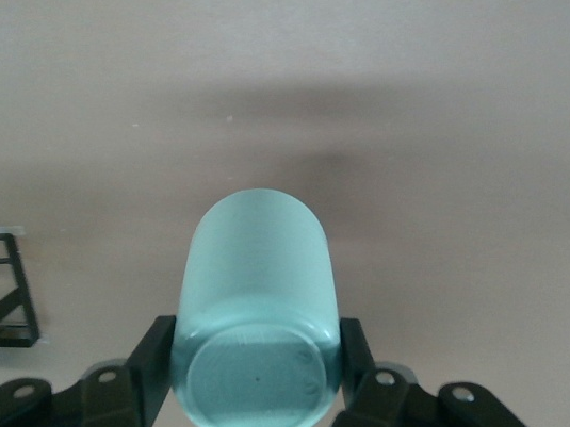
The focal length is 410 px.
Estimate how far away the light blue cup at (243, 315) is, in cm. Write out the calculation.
Actual size ≈ 5.4 cm
Edges: (177, 315), (337, 315)
Size in the image = 337 − 177 = 160 px
Depth = focal length × actual size ÷ size in the image = 410 × 5.4 ÷ 160 = 13.8 cm
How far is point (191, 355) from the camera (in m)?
0.128
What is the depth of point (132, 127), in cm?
38.1
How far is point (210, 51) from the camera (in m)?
0.359
